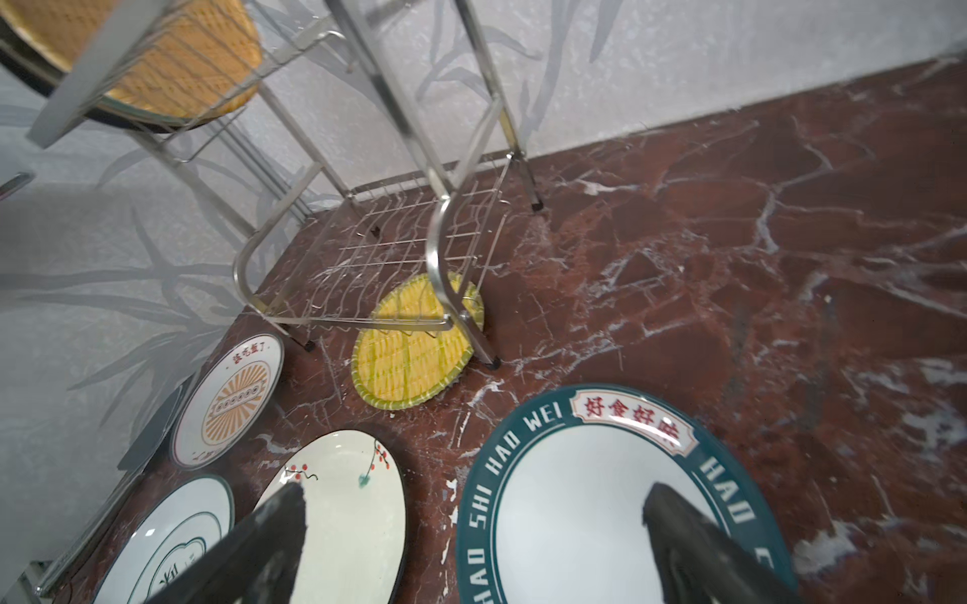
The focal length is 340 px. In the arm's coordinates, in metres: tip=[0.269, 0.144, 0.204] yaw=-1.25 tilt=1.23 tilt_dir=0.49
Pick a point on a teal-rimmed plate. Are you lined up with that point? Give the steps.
Teal-rimmed plate: at (571, 501)
Where the gripper would land, going straight down: (592, 570)
Gap right in the image ≈ -0.006 m
Gap up in the image ≈ 0.040 m
Image right, in the arm's axes = (cos(yaw), sin(yaw)) = (cos(-1.25), sin(-1.25)) = (0.315, -0.949)
Image up, in the arm's axes = (-sin(yaw), cos(yaw)) = (0.949, 0.315)
Move = gap right × image right + gap up × image up = -0.006 × (0.315, -0.949) + 0.040 × (0.949, 0.315) = (0.036, 0.018) m
Target = tip + move = (0.269, 0.144) + (0.036, 0.018) = (0.305, 0.162) m
Length of the move = √(0.036² + 0.018²) = 0.040 m
Lined up (within 0.02 m)? 0.040 ≥ 0.02, so no
